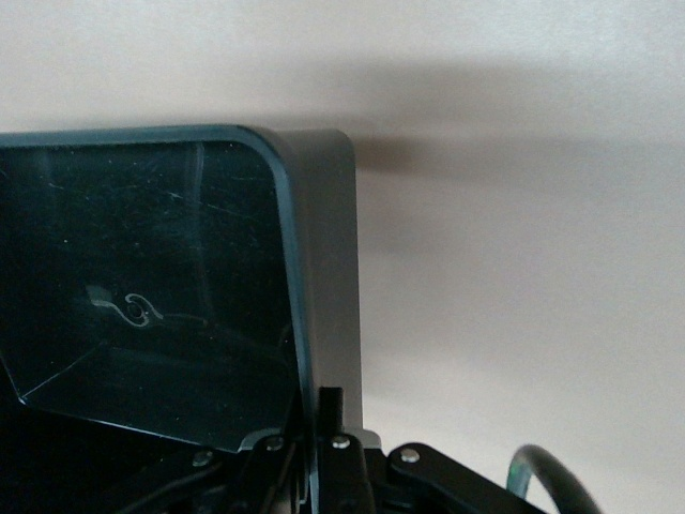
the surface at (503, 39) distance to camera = 9.9 inches
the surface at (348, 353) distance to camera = 7.7 inches
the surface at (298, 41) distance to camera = 11.5 inches
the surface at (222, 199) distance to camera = 9.1 inches
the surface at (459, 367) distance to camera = 14.3 inches
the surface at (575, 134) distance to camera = 10.2 inches
